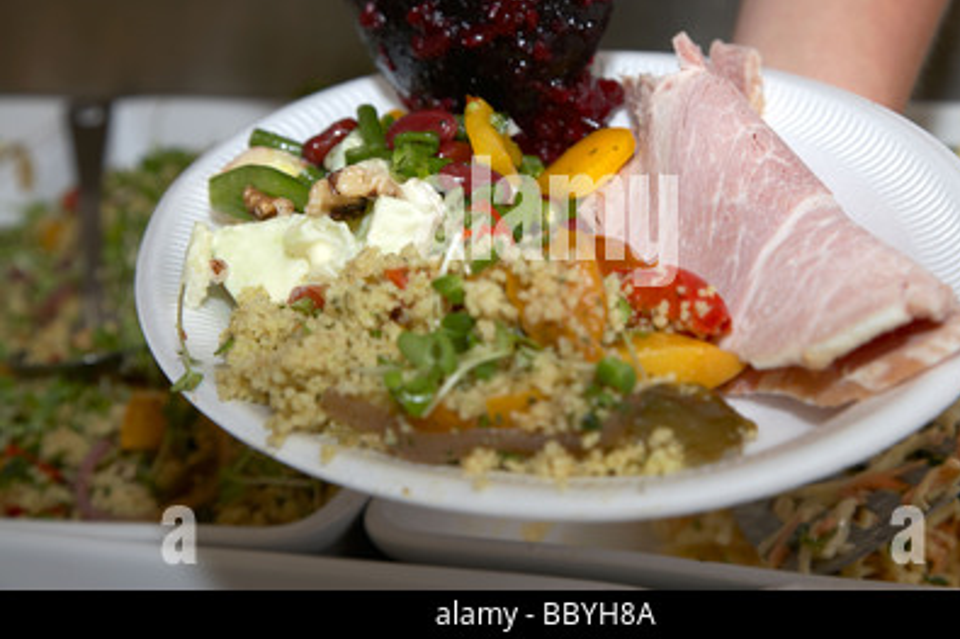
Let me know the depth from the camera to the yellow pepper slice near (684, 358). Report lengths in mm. 374
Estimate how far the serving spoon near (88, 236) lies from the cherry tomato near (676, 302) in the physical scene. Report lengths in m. 0.35
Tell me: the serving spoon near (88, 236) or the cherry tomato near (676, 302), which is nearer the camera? cherry tomato
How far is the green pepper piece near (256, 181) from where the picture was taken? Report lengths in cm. 44
